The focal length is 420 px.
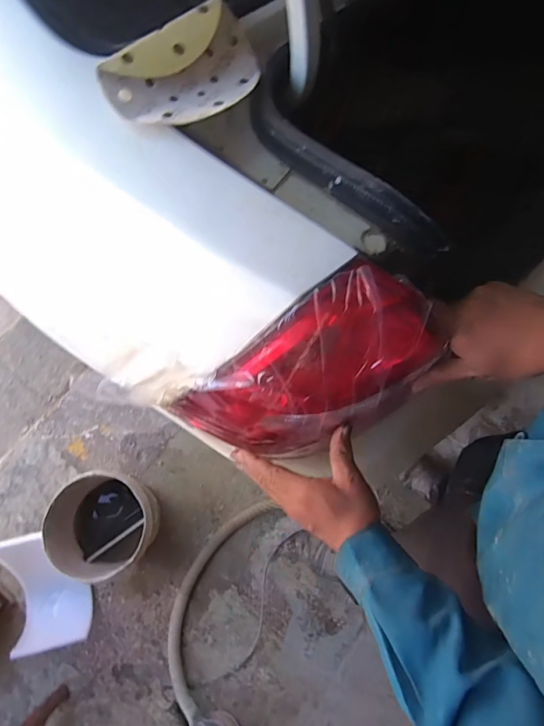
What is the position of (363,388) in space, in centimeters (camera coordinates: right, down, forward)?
(8.5, 2.4, 39.3)

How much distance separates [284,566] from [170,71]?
126.6 centimetres

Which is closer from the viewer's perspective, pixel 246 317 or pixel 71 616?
pixel 246 317

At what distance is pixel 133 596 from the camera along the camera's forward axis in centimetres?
123.7

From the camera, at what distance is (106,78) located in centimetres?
36.0

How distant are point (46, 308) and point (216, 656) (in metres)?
1.060

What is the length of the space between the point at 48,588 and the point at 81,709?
1.075ft

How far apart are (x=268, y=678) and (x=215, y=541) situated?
0.398 meters

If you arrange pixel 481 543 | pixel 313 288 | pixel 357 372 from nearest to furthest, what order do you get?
pixel 313 288 → pixel 357 372 → pixel 481 543

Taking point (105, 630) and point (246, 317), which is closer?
point (246, 317)

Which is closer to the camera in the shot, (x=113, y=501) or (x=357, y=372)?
(x=357, y=372)

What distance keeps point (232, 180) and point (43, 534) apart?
1089 mm

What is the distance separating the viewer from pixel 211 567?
1.274 metres

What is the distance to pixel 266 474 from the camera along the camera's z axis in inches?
19.06

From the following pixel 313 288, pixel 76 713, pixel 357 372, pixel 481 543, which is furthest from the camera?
pixel 76 713

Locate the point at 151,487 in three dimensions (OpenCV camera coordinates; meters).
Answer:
(-0.377, 0.391, 1.318)

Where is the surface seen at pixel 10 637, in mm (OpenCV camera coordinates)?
(-777, 815, 1251)

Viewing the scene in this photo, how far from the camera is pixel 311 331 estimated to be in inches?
13.35

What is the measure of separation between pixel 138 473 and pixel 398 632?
3.578ft

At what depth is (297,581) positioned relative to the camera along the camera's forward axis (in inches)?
50.04

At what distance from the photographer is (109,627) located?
120.7cm

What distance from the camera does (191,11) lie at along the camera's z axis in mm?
369

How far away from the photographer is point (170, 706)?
110.1 cm
